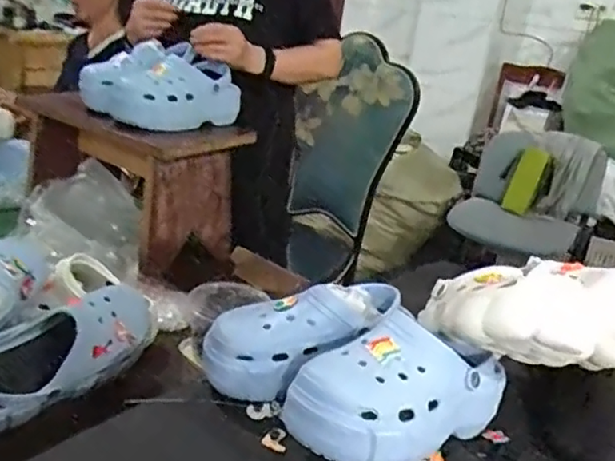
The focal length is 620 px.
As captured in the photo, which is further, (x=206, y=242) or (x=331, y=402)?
(x=206, y=242)

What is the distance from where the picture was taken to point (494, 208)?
248.7 cm

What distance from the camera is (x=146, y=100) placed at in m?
1.053

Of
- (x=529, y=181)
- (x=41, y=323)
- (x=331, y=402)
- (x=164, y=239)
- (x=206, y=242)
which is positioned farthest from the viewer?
(x=529, y=181)

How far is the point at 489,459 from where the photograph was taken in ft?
2.075

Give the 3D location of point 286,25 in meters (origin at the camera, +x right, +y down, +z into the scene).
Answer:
(-0.045, -0.438, 1.343)

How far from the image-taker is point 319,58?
53.52 inches

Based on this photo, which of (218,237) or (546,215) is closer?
(218,237)

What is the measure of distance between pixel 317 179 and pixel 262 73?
83.4 centimetres

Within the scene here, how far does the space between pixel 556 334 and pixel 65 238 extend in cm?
89.5

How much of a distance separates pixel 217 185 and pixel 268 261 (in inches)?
13.69

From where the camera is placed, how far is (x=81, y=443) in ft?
1.859

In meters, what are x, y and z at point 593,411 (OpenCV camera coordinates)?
(0.291, 0.185, 0.640)

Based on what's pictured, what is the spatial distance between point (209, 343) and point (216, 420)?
0.274ft

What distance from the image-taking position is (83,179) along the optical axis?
1249 millimetres

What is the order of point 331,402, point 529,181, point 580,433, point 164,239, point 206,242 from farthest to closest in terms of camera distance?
point 529,181
point 206,242
point 164,239
point 580,433
point 331,402

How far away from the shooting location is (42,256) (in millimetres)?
999

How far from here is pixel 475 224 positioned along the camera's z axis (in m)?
2.488

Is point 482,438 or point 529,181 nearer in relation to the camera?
point 482,438

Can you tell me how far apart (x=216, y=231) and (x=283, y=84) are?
0.353 meters

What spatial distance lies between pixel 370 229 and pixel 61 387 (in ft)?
6.168

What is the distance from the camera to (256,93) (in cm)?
127.3

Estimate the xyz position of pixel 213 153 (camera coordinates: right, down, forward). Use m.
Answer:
(-0.168, -0.137, 1.118)
